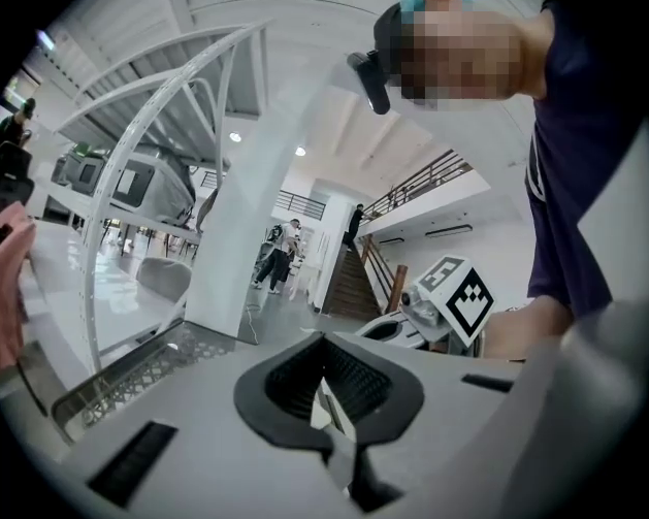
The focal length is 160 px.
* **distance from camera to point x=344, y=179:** 569 cm
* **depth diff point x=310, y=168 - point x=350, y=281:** 178 cm
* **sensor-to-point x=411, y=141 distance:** 377 cm
